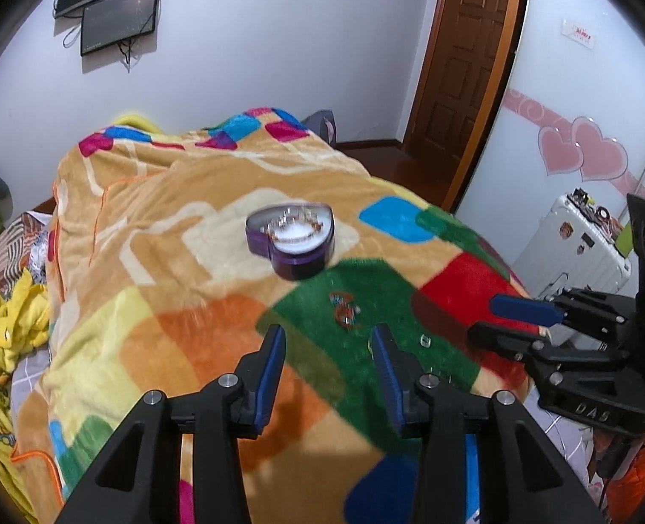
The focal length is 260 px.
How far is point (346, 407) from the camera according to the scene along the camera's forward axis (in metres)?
0.165

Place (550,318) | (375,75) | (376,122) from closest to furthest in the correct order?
(550,318), (375,75), (376,122)

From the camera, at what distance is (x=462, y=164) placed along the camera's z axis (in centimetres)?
107.3

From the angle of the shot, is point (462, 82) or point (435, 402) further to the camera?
point (462, 82)

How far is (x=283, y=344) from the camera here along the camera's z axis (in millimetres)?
112

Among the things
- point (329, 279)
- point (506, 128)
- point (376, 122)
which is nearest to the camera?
point (329, 279)

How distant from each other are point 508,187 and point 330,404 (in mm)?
1217

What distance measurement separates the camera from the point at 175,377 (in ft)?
0.472

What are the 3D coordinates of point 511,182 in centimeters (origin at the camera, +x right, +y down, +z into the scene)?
(84.4, -36.2, 90.8)

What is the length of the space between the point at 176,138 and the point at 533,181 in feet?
4.450

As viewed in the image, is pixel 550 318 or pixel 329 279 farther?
pixel 329 279

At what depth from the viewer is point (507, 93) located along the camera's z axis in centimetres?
74.4

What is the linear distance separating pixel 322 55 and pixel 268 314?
1.703 m

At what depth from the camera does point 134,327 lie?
169mm

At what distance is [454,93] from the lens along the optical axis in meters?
1.452

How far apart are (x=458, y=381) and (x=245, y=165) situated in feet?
1.323

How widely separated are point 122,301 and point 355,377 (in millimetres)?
211

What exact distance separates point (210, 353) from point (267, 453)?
0.260 ft

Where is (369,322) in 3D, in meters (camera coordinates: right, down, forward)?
(0.042, 0.054, 0.227)

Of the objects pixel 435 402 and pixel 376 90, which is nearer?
pixel 435 402

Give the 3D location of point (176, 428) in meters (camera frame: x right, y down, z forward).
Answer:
(-0.048, 0.054, 0.062)

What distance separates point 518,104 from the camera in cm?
72.5

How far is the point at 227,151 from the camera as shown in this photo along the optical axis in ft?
2.135
